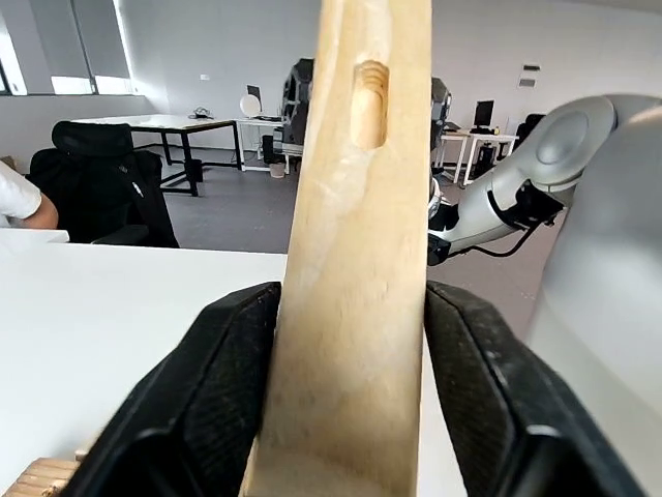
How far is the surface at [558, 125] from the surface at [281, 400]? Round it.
30 cm.
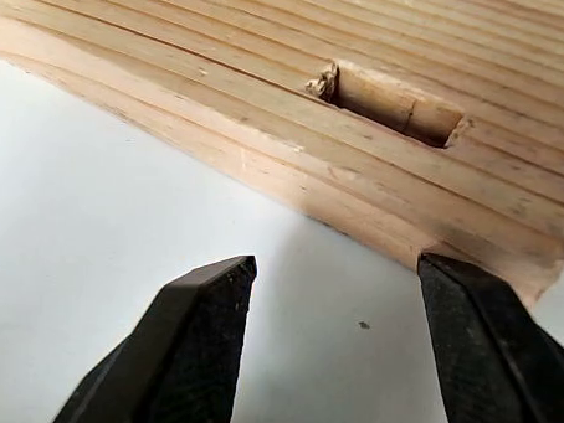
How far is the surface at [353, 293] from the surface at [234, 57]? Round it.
8 cm.
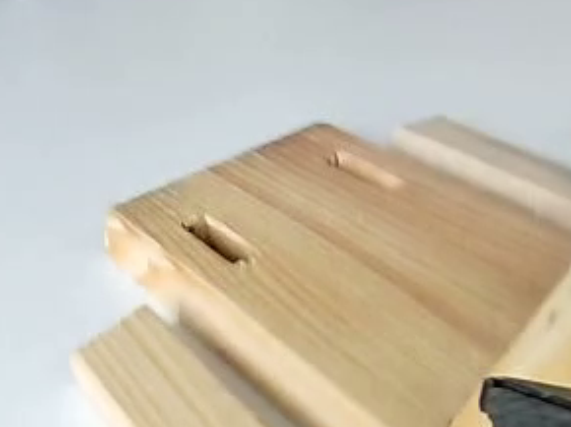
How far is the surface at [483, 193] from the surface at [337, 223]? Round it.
8 cm.
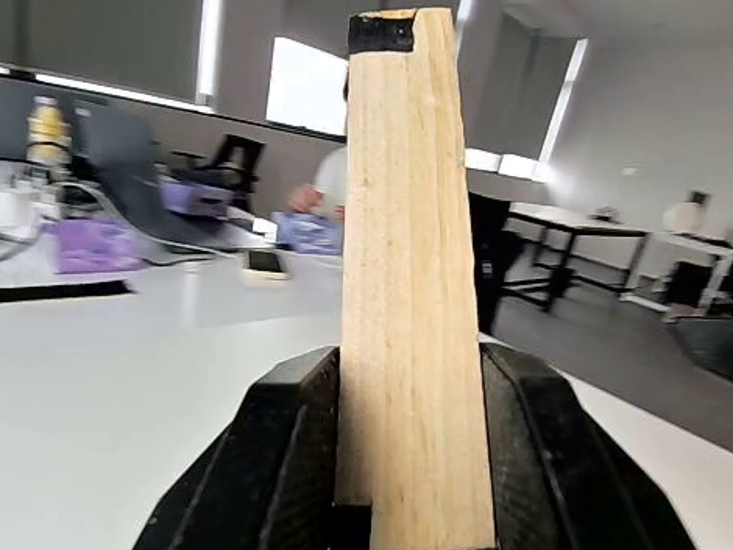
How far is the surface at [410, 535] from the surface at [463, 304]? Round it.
4 cm.
